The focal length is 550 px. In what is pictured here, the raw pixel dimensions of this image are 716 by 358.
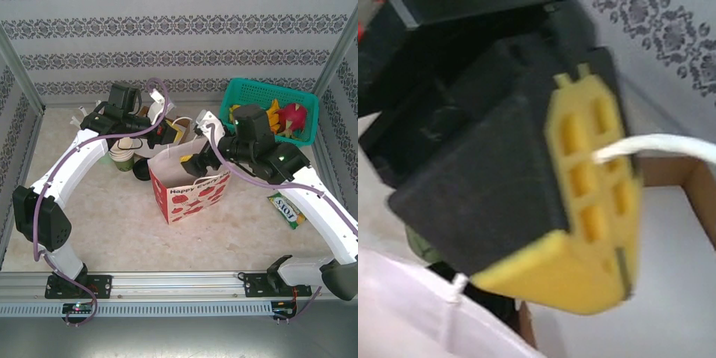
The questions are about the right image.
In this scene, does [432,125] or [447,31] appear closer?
[447,31]

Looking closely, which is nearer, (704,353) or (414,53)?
(414,53)

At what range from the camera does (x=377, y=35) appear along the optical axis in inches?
4.36

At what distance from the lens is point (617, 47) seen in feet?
2.474

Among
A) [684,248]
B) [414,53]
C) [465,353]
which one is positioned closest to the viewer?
[414,53]

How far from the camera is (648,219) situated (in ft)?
1.852

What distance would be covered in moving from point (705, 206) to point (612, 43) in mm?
288

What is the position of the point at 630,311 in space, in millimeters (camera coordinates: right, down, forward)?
(80, 116, 493)

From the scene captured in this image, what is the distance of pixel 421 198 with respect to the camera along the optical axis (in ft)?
0.489

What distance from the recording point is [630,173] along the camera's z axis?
0.166 metres

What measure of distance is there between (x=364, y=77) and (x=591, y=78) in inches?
2.51

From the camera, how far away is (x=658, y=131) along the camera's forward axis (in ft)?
2.248

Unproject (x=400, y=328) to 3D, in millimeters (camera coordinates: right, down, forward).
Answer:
(-57, 63, 222)

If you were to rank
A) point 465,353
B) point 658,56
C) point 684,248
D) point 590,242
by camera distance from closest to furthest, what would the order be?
point 590,242
point 465,353
point 684,248
point 658,56

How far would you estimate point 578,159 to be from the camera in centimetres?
14.3

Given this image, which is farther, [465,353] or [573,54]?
[465,353]

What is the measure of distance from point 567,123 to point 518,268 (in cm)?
3.8

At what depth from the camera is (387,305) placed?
214mm

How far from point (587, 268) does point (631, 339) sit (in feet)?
1.179

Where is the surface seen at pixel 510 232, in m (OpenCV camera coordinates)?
(-0.007, 0.013, 0.138)

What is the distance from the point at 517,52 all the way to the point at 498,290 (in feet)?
0.204

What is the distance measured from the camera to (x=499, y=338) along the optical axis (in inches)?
7.48

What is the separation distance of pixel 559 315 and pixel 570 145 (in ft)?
1.166
